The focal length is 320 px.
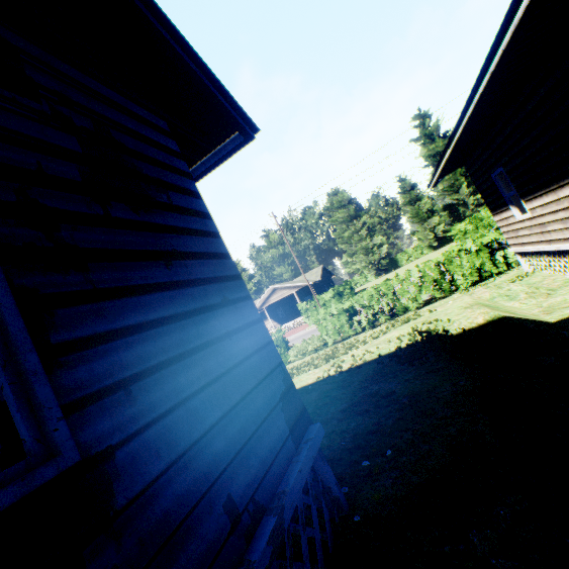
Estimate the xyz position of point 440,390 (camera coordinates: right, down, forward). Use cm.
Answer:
(205, 140, 435)

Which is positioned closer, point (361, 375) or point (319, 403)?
point (319, 403)

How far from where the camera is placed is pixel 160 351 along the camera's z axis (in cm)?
182

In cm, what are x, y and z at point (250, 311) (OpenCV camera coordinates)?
(-33, 26, 303)

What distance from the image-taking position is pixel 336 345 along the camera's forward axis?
15.4 meters

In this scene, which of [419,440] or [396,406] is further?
[396,406]

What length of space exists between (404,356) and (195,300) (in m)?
5.17

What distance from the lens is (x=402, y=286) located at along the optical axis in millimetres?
14857

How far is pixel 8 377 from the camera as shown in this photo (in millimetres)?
1158

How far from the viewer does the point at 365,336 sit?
14.1 m

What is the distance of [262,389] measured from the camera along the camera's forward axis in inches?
102

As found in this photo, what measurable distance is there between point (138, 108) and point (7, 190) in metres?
1.94

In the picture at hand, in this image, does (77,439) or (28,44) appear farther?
(28,44)

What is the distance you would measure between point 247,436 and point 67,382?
123 cm

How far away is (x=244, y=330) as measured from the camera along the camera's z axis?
2.76m

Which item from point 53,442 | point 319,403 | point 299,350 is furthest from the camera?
point 299,350

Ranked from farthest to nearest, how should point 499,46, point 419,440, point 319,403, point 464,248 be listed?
point 464,248, point 319,403, point 499,46, point 419,440

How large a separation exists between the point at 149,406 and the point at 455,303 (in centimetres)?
909

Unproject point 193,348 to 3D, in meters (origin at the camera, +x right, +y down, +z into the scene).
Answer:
(-0.60, 0.42, 2.09)

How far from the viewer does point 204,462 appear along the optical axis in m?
1.73

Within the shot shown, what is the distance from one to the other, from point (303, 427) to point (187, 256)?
181 centimetres

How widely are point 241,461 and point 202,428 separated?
0.37 metres

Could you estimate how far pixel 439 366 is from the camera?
17.0ft
